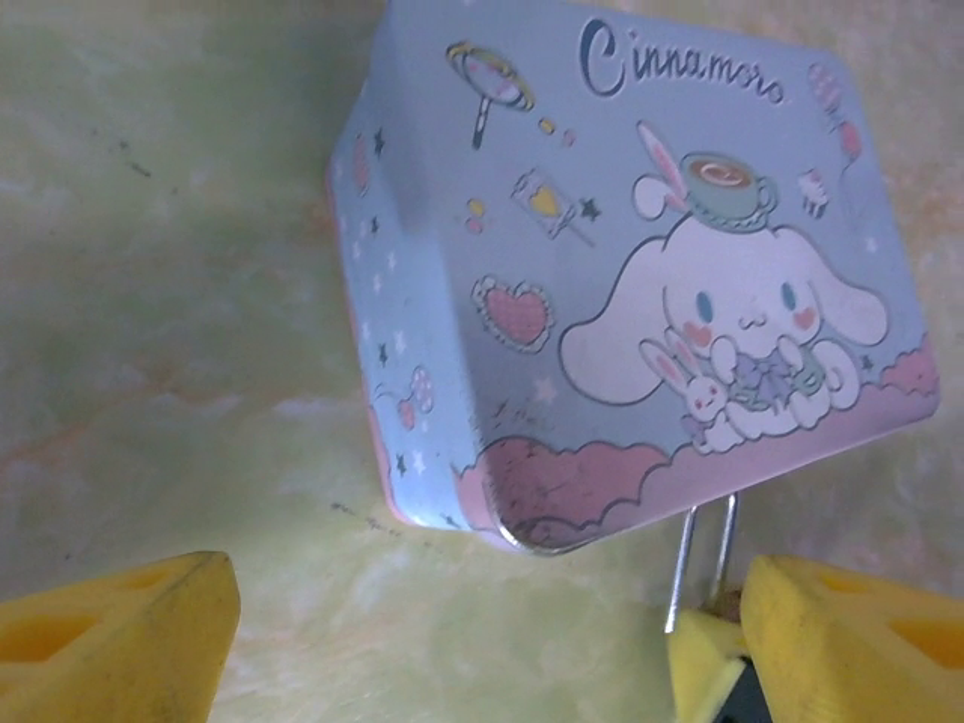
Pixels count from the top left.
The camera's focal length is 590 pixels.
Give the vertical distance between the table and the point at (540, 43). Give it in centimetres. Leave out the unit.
7.6

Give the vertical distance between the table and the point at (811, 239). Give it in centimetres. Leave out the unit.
7.5

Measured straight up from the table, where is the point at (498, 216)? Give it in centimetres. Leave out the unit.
7.5

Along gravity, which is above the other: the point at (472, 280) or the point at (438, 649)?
point at (472, 280)

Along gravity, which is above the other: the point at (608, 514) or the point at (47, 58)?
point at (608, 514)

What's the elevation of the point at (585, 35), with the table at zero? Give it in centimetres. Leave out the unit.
7.6

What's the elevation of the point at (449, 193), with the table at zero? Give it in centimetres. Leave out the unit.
7.5

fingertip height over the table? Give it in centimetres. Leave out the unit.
9.1

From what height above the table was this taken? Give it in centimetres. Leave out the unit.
17.9

